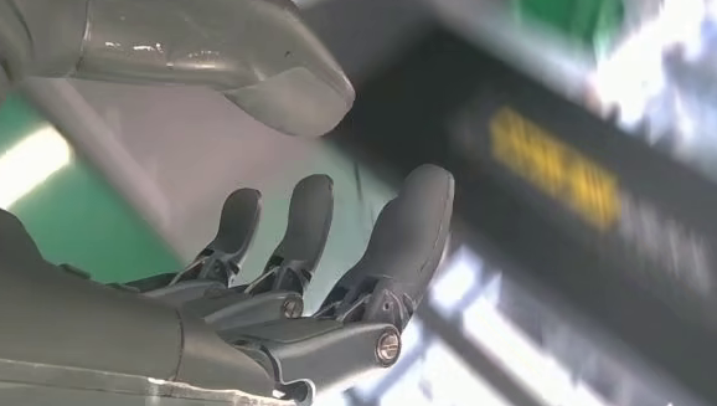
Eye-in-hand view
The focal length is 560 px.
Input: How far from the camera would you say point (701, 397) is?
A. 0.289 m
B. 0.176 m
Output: A. 0.289 m
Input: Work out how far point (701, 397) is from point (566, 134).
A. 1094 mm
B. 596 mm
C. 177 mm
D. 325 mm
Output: C. 177 mm
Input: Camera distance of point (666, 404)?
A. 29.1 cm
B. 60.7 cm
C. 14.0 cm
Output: A. 29.1 cm
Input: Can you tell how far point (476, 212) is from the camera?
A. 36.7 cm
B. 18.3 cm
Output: A. 36.7 cm
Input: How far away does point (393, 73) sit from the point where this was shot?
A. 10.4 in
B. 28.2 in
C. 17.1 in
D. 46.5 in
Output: C. 17.1 in
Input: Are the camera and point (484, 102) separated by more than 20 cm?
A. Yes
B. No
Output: A. Yes
